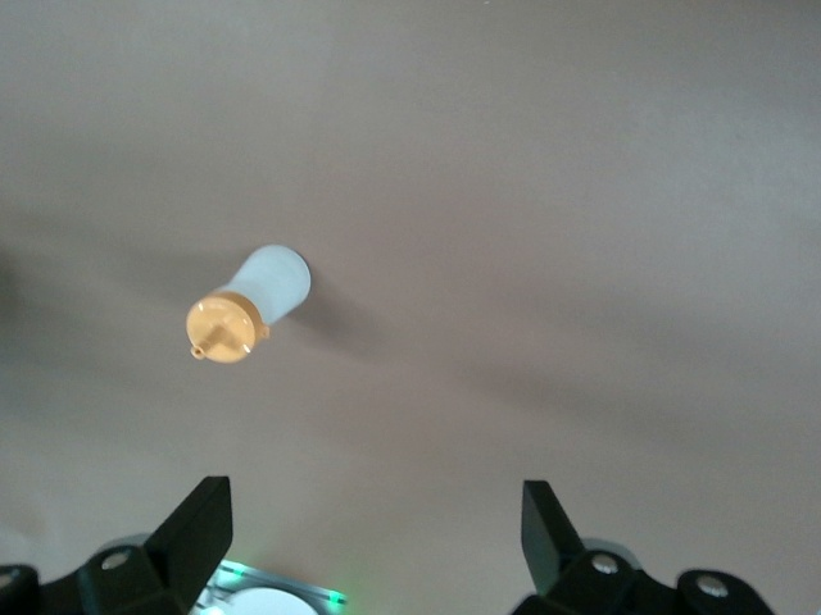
Q1. Determine the left-right offset of the sauce bottle located at (258, 297) from the fingertips. (in cm) A rough figure will do.
A1. 11 centimeters to the left to line up with the sauce bottle located at (258, 297).

Q2. How much further along its pointing direction must the tool tip go to reach the level of the sauce bottle located at (258, 297), in cm? A rough figure will do.
A2. The sauce bottle located at (258, 297) is 25 centimeters ahead.

Q3. Is moving up or moving down in the wrist cam view what aims the gripper at the sauce bottle located at (258, 297)?
A3. Up from the camera's view.

